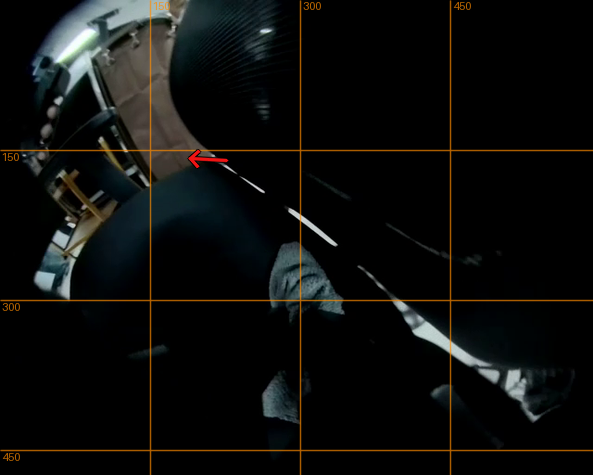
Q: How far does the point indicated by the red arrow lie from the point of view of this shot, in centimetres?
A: 52.8 centimeters.
